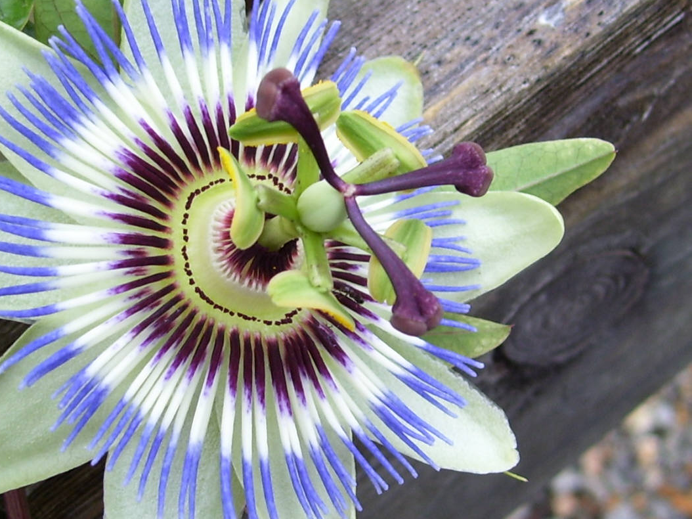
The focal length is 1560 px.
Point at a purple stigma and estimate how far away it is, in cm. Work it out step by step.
Pixel: (402, 279)
Edges: (347, 197), (429, 329)
Span in the image = sqrt((429 - 347)**2 + (329 - 197)**2) = 155 px
True span ~ 1.7 cm
Depth = focal length * true span / span in the image = 1560 * 1.7 / 155 = 17.1 cm
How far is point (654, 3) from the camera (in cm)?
22.1
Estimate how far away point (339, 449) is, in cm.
19.5
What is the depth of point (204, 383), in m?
0.191
